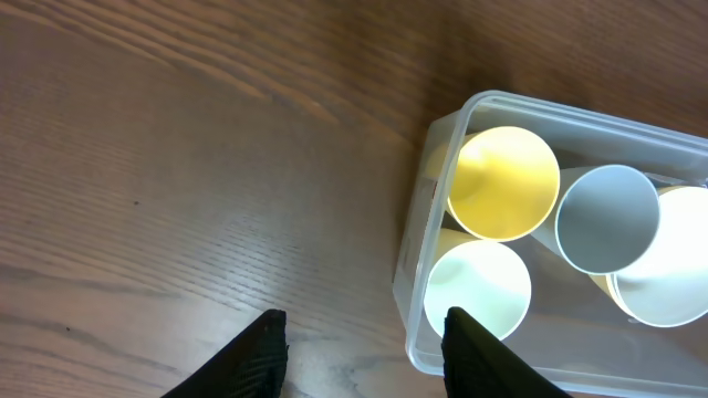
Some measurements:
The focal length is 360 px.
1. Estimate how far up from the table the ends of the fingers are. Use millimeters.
217 mm
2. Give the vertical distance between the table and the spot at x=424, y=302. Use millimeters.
91 mm
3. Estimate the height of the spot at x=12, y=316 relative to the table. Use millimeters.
0 mm
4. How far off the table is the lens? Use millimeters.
306 mm
